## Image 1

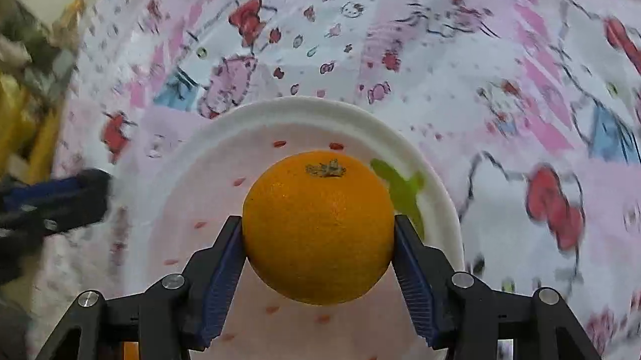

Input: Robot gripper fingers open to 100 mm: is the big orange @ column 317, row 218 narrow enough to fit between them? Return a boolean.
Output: true
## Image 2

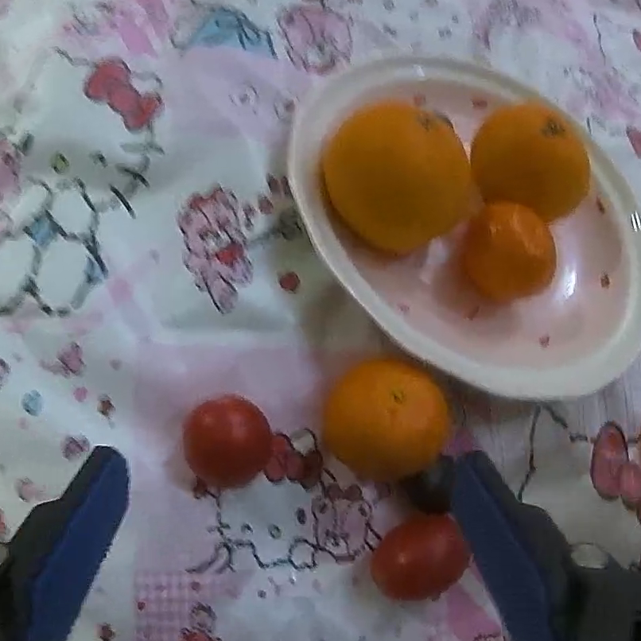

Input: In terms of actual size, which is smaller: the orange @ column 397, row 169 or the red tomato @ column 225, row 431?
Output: the red tomato
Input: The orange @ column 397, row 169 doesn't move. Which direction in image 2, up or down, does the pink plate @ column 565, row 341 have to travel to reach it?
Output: up
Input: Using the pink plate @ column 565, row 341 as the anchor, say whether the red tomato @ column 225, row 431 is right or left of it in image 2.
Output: left
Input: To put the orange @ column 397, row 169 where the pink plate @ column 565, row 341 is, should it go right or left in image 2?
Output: right
